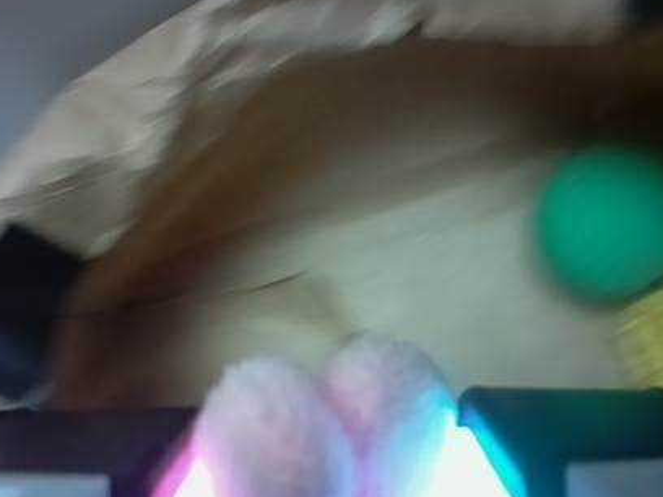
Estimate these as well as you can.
What's the range from the camera to the spot at pixel x=574, y=330, in meters? 0.160
What's the range from the camera to the spot at pixel x=489, y=363, in meters? 0.165
What's the range from the camera to the spot at pixel x=511, y=197, in meters? 0.172
What's the range from the camera to the spot at pixel x=397, y=267, in meters? 0.179
What's the range from the camera to the spot at pixel x=522, y=325, in meters? 0.164
What's the range from the camera to the spot at pixel x=579, y=356, in meters? 0.159
